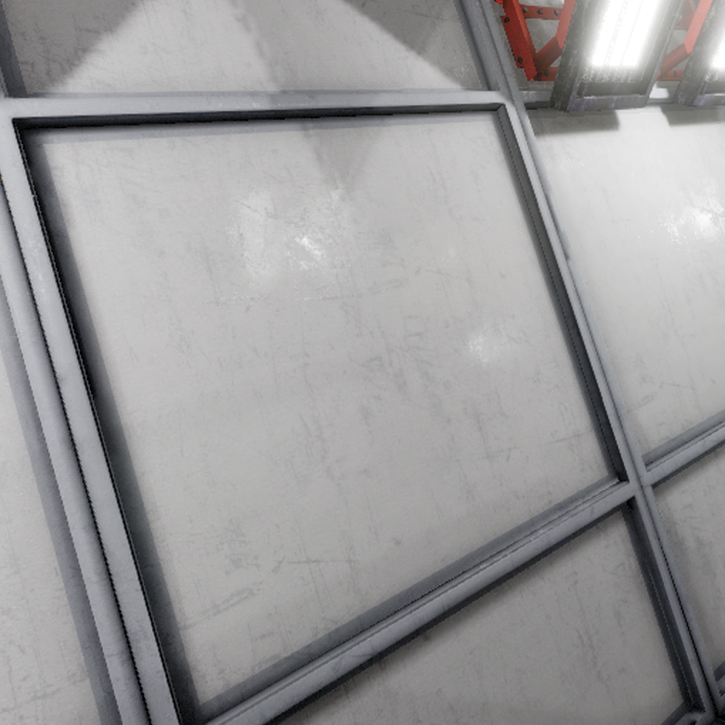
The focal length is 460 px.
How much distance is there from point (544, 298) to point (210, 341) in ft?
4.76

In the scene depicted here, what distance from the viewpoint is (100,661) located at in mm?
1286

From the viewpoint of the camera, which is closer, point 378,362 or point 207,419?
point 207,419

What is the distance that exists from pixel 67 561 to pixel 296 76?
5.86 ft

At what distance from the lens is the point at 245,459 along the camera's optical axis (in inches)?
58.4

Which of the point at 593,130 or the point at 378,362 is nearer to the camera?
the point at 378,362

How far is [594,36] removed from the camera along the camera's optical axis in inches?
77.7

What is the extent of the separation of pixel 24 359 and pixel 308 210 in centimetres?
99

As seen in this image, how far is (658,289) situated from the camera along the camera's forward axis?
2.34 m

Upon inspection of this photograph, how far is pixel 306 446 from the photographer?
1.56m

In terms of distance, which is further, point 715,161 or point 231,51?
point 715,161

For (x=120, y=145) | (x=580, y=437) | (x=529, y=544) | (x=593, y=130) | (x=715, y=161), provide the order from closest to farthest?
1. (x=120, y=145)
2. (x=529, y=544)
3. (x=580, y=437)
4. (x=593, y=130)
5. (x=715, y=161)

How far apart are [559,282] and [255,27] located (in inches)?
64.0

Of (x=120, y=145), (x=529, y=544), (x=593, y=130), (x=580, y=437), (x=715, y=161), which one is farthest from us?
(x=715, y=161)

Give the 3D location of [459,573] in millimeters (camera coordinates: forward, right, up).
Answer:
(1704, 362, -776)

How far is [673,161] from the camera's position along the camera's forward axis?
2540 millimetres

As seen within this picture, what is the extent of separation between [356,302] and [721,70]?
8.73ft

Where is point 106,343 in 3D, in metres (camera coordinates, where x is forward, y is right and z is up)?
(1.38, -0.76, 0.06)

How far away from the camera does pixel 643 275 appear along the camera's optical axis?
2306 millimetres

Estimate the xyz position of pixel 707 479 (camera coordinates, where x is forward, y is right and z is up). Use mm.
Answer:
(2273, 1753, -590)

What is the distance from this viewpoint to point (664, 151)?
8.28 ft

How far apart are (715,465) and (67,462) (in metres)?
2.83

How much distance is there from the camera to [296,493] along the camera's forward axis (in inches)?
60.2
